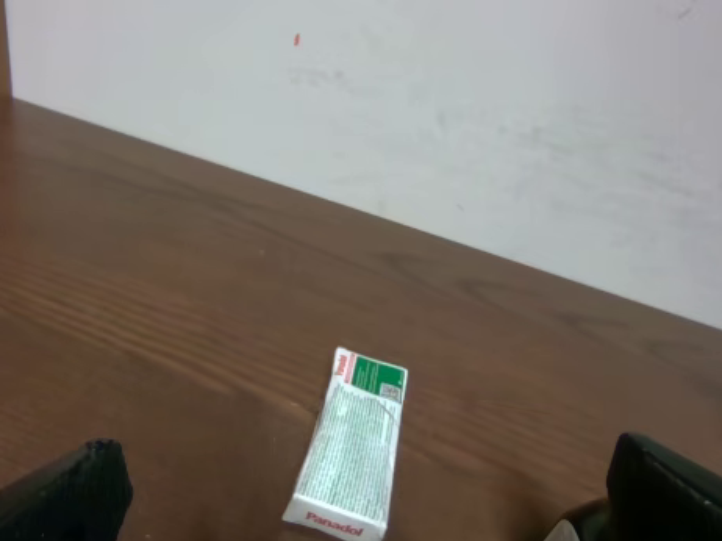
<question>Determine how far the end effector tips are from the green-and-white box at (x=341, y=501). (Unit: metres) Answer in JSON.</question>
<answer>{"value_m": 0.174}</answer>
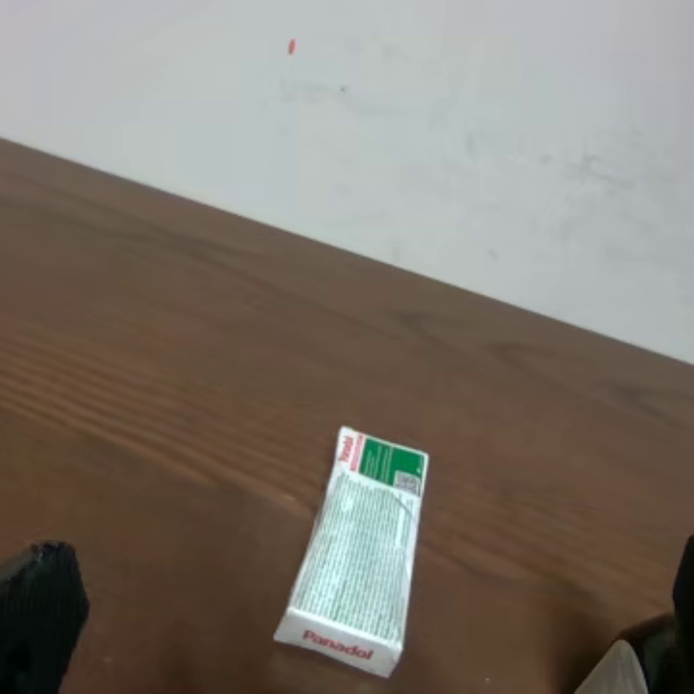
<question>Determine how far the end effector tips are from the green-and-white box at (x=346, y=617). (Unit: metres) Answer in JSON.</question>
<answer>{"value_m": 0.172}</answer>
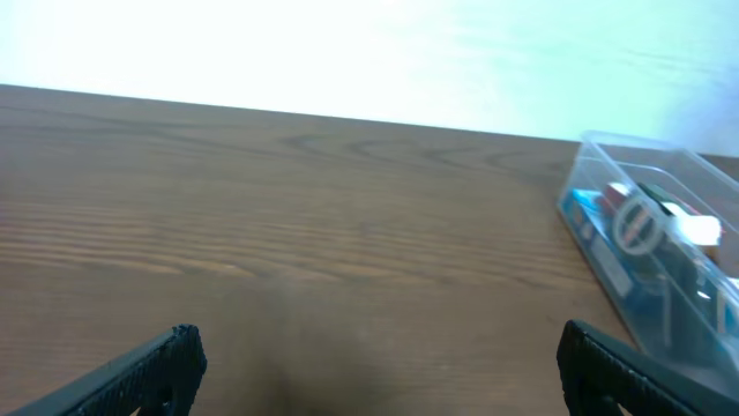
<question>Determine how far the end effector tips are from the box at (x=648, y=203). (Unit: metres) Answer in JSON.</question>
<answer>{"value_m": 0.333}</answer>
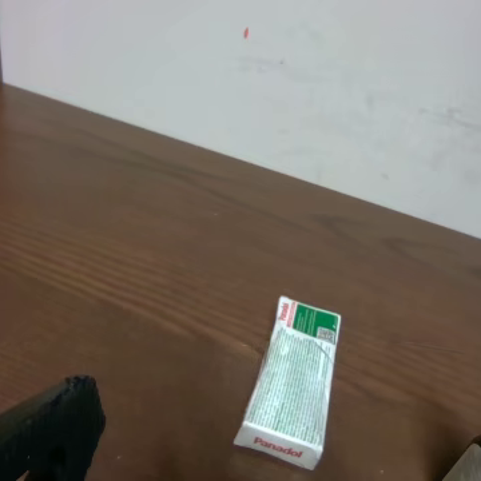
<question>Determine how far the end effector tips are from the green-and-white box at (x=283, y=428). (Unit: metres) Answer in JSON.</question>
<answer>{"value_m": 0.173}</answer>
